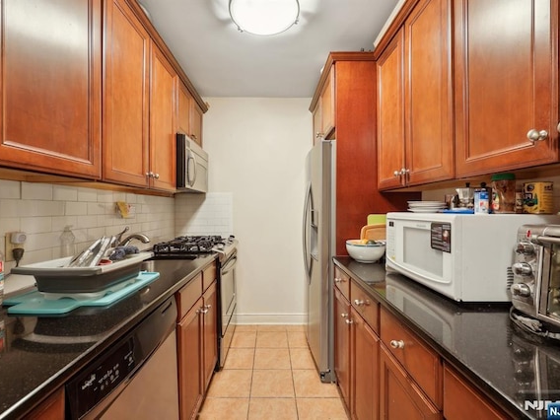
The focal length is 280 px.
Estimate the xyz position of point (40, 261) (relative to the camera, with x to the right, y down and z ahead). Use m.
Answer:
(-1.13, 0.24, 1.29)

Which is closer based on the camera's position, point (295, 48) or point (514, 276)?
point (514, 276)

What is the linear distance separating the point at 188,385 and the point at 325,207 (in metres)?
1.39

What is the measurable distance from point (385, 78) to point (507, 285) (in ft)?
4.93

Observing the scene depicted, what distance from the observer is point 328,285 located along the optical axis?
6.83 feet

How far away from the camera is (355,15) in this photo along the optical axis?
1.90 metres

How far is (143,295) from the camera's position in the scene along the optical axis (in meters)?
1.11

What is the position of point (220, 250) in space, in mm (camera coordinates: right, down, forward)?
(-483, 329, 2256)

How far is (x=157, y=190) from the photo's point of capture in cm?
214

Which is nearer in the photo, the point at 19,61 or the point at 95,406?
the point at 95,406

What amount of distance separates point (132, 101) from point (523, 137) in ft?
5.85

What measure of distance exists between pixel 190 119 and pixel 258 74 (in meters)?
0.77

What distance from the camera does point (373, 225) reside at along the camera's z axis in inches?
79.6

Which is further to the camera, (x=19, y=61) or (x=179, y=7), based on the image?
(x=179, y=7)

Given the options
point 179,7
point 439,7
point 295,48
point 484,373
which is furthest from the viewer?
point 295,48

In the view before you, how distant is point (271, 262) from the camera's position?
125 inches

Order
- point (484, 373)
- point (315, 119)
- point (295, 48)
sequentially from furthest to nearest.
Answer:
1. point (315, 119)
2. point (295, 48)
3. point (484, 373)

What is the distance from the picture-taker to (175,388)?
1.31 meters

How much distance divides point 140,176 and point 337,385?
1.95m

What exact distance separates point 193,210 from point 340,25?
220 cm

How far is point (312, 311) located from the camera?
2.38 m

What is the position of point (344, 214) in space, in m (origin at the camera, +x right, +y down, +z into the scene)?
(0.47, 0.03, 2.10)

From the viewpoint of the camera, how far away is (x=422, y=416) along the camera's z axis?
89 centimetres
